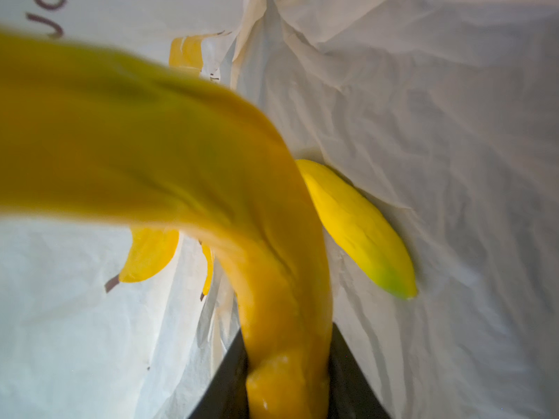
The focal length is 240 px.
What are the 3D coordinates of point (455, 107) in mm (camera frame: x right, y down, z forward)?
(87, -47, 116)

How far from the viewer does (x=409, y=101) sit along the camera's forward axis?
5.29 inches

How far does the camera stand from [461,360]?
12.5 cm

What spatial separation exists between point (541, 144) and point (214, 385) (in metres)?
0.14

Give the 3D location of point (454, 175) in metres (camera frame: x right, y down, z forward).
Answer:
(0.089, -0.016, 0.120)

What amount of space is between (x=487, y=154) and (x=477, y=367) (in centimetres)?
9.8

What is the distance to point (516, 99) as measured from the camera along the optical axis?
9.8cm

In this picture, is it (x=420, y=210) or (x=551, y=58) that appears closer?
(x=551, y=58)

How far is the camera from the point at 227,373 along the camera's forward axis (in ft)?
0.23

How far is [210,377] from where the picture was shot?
0.970 feet

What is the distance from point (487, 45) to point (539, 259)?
0.290 ft

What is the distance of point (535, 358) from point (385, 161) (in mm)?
109

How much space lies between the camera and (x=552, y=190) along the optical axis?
92 mm

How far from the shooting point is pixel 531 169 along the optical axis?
3.77 inches

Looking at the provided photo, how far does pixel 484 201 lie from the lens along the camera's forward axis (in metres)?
0.11

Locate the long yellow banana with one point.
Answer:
(159, 145)

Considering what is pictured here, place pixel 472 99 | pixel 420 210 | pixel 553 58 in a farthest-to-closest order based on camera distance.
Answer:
pixel 420 210 → pixel 472 99 → pixel 553 58
